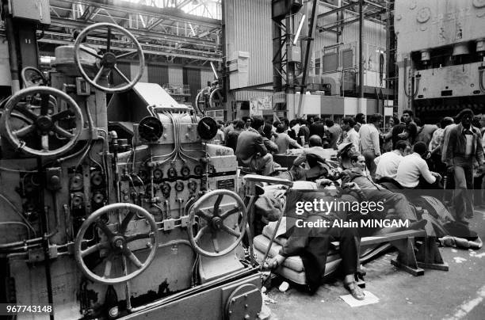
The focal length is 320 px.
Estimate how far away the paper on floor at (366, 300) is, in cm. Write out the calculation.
Opposite edges: (339, 296), (379, 299)
True span ≈ 36.0 cm
Apparent span = sqrt((379 - 339)^2 + (299 - 296)^2) = 40 px
Depth = focal length * true span / apparent span = 320 * 36.0 / 40 = 288.0 cm
